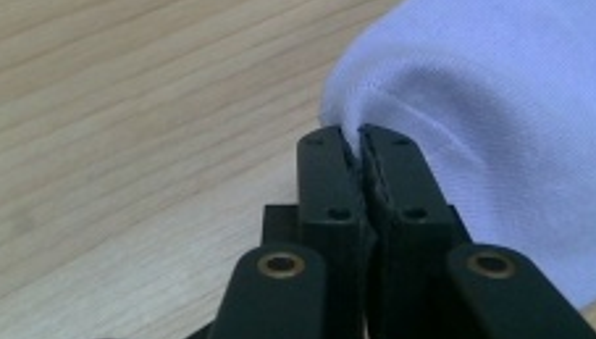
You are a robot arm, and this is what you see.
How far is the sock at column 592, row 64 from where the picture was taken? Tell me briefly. About 6.0 inches.
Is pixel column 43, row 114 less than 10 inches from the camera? Yes
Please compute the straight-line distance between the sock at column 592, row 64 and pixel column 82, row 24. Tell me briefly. It comes to 5.9 inches.
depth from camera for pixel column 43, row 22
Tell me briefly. Approximately 7.0 inches.
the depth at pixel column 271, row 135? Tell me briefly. The camera is 6.7 inches from pixel column 271, row 135.
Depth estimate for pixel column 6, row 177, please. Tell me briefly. It's about 6.2 inches away.
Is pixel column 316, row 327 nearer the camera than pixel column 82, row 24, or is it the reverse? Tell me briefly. Closer: pixel column 316, row 327
